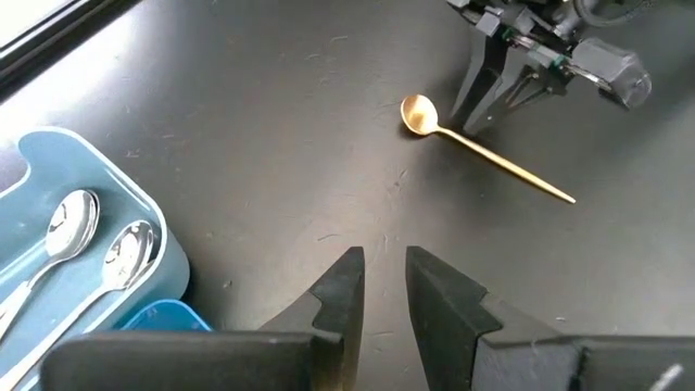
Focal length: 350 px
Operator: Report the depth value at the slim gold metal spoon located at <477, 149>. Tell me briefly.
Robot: Approximately 330 millimetres.
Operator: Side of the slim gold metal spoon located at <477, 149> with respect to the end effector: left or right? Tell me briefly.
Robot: Right, I think.
